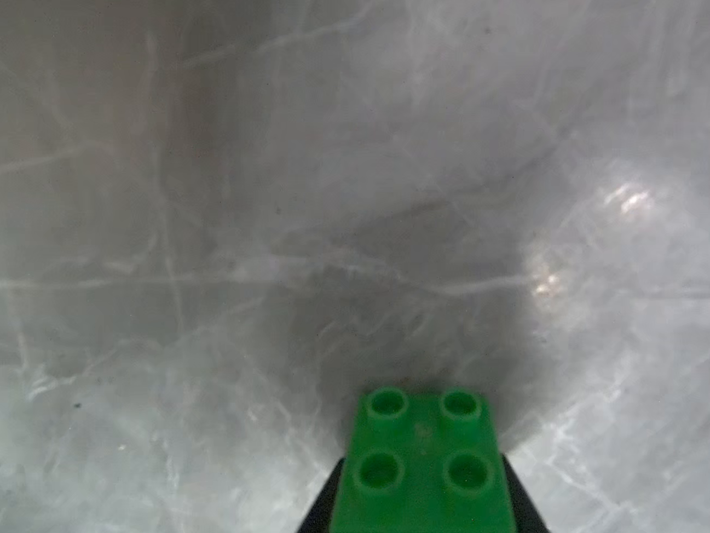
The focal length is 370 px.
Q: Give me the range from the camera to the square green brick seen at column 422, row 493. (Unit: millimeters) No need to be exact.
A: approximately 68mm
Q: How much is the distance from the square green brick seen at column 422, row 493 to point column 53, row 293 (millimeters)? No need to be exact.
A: approximately 90mm
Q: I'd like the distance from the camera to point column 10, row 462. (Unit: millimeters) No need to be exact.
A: approximately 121mm
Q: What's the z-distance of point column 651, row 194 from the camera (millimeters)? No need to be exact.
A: approximately 63mm
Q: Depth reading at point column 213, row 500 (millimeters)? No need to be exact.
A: approximately 116mm
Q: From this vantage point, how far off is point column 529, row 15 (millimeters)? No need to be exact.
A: approximately 57mm
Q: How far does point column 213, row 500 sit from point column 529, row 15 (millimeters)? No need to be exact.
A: approximately 137mm
